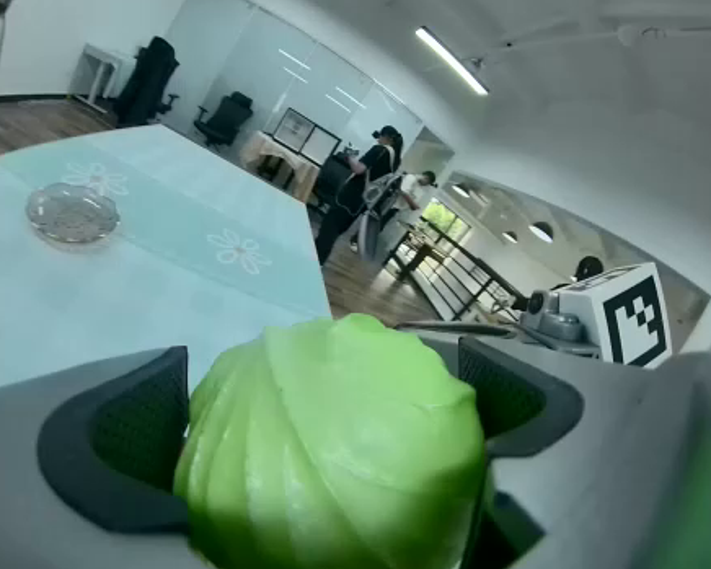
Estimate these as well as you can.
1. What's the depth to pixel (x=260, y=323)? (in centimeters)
Estimated at 42.9 cm.
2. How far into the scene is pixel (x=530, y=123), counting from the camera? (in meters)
Pixel (x=530, y=123) sits about 3.405 m away.
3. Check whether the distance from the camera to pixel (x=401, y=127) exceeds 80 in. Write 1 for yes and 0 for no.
1
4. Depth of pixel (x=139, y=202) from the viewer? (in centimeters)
It's roughly 40.9 cm from the lens.
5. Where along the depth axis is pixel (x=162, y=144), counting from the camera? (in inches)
27.0 in.
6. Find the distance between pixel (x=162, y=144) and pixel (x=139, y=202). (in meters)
roughly 0.534 m
